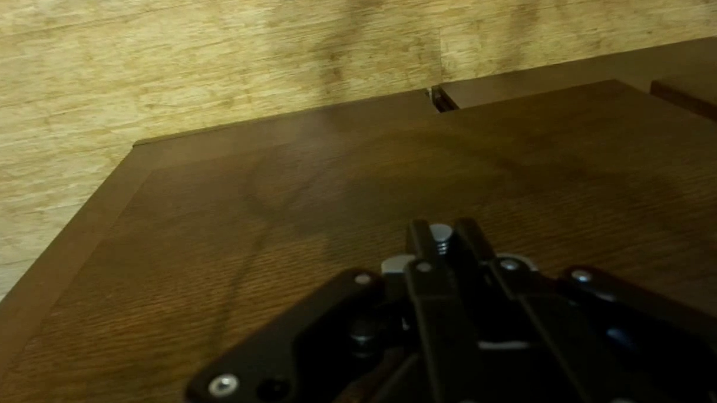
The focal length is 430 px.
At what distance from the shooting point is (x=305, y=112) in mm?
1050

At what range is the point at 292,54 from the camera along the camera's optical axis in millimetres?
994

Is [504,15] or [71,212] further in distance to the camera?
[71,212]

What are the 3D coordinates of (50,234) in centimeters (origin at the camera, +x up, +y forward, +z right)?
(-9.0, 117.0, -82.6)

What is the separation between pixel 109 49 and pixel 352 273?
3.442 feet

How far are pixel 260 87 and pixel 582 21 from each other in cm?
78.2

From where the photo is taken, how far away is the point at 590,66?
39.89 inches

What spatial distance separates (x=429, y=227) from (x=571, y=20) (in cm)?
107.9

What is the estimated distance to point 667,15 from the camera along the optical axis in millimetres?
1035

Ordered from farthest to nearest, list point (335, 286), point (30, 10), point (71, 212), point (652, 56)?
point (71, 212) > point (652, 56) > point (30, 10) > point (335, 286)

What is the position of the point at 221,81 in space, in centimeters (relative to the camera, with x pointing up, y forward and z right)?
(27.9, 100.8, -31.8)

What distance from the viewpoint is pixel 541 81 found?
3.174 feet

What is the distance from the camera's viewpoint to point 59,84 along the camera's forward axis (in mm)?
976

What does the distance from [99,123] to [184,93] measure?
216mm

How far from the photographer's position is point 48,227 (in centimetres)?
115.9

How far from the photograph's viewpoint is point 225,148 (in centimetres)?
92.3

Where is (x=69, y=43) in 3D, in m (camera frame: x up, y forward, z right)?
(0.339, 0.936, -0.621)

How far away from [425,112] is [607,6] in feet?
1.720

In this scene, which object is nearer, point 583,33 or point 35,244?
point 583,33

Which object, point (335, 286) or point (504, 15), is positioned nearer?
point (335, 286)

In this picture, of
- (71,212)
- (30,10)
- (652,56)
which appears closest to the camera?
(30,10)

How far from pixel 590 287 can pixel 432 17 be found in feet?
3.223

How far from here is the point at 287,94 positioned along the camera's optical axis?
1.040 meters
